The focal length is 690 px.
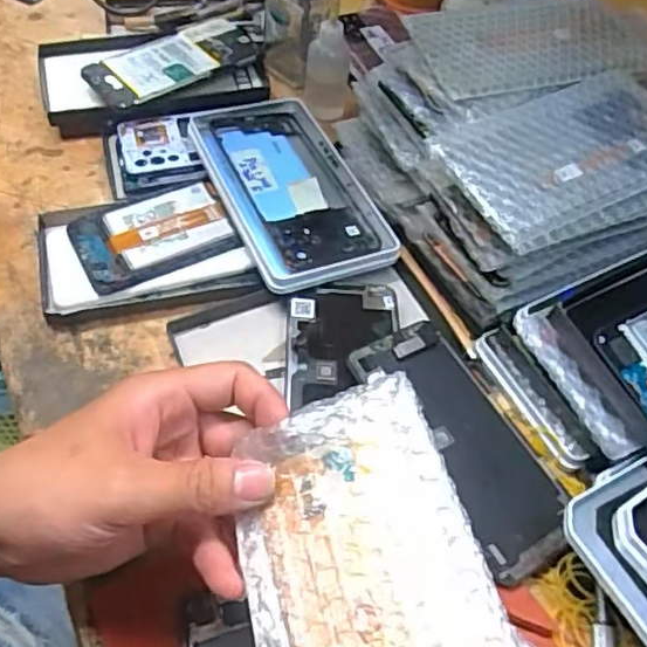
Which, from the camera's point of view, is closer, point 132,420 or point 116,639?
point 132,420

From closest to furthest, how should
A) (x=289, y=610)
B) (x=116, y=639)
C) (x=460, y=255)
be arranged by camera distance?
(x=289, y=610)
(x=116, y=639)
(x=460, y=255)

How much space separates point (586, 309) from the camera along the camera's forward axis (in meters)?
0.412

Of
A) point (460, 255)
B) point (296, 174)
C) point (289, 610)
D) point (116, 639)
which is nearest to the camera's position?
point (289, 610)

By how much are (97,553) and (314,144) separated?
36.5 cm

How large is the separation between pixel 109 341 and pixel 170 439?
0.156m

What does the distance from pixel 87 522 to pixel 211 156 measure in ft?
1.043

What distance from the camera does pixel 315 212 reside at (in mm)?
500

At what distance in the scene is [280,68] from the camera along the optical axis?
2.048 ft

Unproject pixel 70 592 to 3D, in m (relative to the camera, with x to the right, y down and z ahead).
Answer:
(-0.131, 0.136, 0.362)

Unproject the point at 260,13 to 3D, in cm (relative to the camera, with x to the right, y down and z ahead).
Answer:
(-6.3, -30.5, 65.2)

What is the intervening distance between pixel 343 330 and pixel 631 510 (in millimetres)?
189

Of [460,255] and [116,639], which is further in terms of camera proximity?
[460,255]

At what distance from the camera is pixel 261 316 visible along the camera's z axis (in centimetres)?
47.3

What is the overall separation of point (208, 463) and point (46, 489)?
6.5cm

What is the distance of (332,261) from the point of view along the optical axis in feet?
1.533

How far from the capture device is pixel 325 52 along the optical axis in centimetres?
55.7

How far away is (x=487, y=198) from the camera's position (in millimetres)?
403

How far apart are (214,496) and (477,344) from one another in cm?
23.8

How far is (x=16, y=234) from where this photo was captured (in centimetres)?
49.2

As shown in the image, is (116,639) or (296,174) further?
(296,174)

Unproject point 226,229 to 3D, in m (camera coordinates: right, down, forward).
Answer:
(-0.071, -0.069, 0.489)

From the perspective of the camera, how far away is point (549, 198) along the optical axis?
40.7cm
